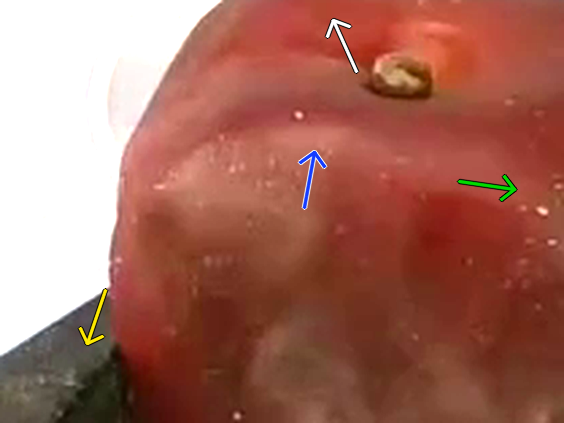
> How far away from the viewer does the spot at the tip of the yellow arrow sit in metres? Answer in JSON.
{"value_m": 0.080}
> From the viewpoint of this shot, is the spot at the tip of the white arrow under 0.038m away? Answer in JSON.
{"value": false}
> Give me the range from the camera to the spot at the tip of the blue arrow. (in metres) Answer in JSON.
{"value_m": 0.068}
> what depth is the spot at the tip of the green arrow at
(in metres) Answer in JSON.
{"value_m": 0.066}
